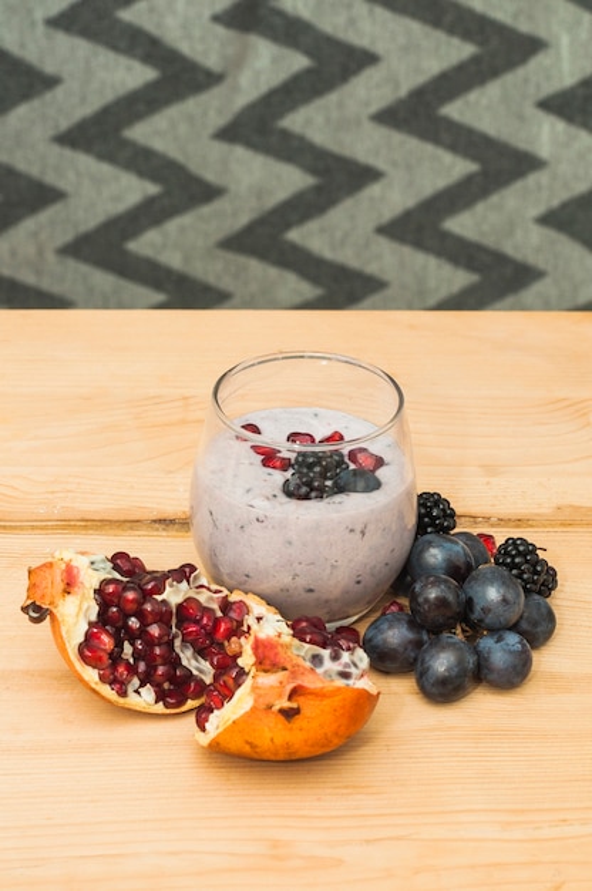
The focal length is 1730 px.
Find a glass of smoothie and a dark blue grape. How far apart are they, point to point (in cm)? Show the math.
Glass of smoothie: at (305, 483), depth ≈ 65.1 cm
Dark blue grape: at (440, 557), depth ≈ 69.3 cm
Difference across the image ≈ 6.2 cm
Depth difference = 69.3 - 65.1 = 4.2 cm
Total distance = √(difference across the image² + depth difference²) = √(6.2² + 4.2²) = 7.5 cm
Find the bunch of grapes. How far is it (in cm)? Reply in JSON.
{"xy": [464, 609], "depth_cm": 67.4}
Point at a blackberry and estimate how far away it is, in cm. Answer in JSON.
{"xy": [527, 565], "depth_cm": 69.8}
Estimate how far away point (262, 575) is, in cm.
66.6
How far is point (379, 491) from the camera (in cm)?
66.6
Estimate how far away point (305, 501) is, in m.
0.65
